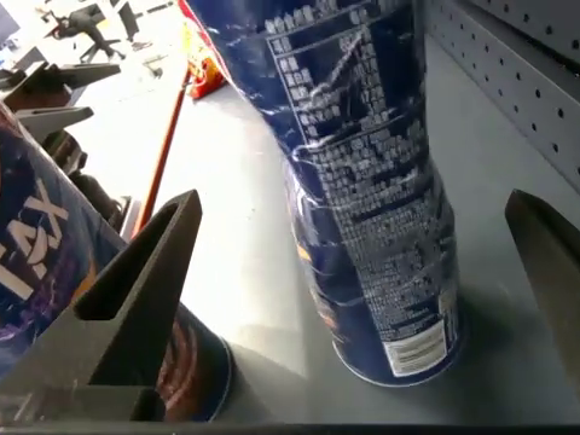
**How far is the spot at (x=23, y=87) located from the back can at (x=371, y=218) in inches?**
19.2

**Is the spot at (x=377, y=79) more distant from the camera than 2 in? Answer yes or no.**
Yes

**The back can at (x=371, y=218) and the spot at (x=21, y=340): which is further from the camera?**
spot at (x=21, y=340)

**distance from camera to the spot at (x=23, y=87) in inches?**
17.6

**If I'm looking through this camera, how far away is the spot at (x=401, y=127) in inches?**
3.1

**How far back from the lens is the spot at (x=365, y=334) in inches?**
5.7

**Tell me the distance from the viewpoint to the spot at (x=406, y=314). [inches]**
5.3

